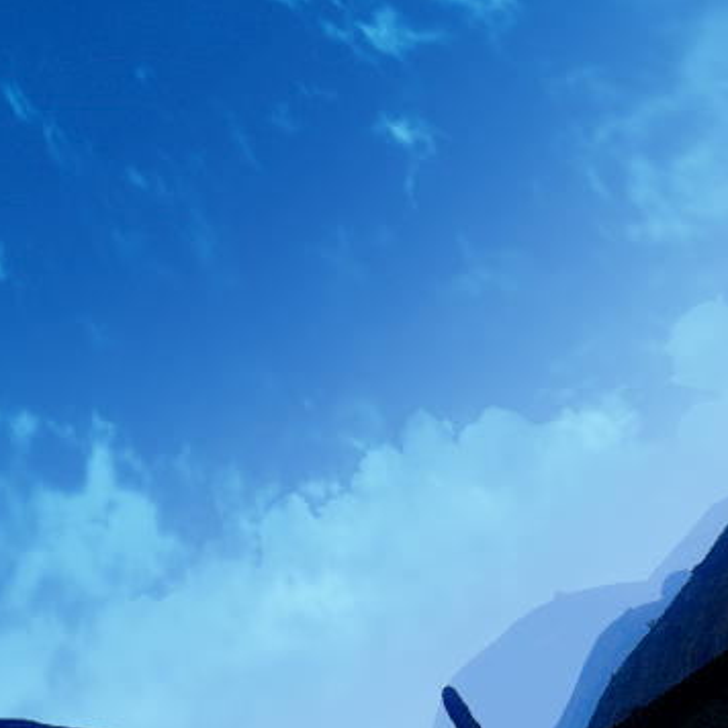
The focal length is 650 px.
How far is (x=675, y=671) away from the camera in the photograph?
34143 millimetres

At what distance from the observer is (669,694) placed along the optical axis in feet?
12.8

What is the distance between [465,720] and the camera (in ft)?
38.4

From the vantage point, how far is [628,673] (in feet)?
141
